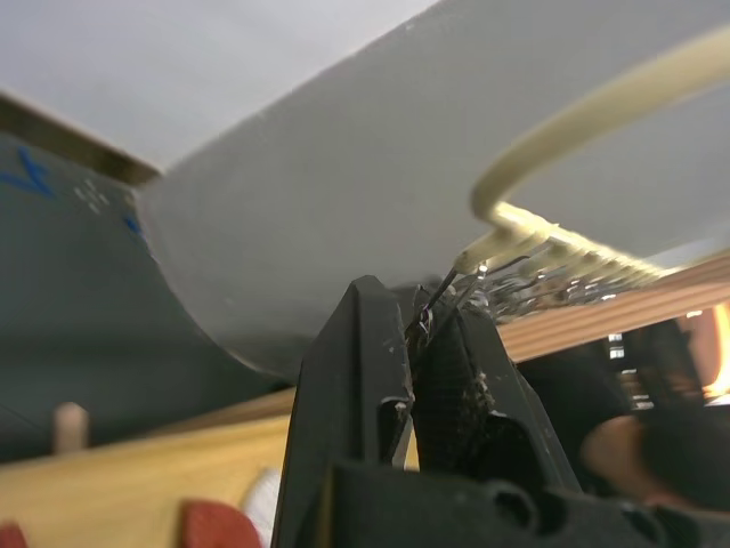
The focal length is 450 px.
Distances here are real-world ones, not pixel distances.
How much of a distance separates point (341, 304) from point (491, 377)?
0.092 feet

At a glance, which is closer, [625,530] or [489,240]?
[625,530]

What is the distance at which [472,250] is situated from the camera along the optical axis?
8.2 cm

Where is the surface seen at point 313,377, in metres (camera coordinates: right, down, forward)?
(-0.007, 0.015, 0.065)

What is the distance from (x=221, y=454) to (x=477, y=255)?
0.275 m

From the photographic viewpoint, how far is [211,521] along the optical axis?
261 millimetres

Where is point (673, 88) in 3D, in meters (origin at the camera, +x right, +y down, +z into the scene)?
(0.049, -0.030, 0.070)

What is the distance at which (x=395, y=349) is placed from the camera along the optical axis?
0.220ft

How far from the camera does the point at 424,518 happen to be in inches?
1.78

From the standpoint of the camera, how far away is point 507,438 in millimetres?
60

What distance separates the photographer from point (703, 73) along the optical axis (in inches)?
2.78

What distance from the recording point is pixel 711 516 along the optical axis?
0.055 meters

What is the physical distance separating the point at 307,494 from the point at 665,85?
0.082 m

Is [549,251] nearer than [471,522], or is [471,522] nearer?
[471,522]

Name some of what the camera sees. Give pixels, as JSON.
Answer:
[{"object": "thin metal clip", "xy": [446, 282]}]

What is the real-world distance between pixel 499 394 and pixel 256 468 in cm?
28.9

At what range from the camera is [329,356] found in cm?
6.7
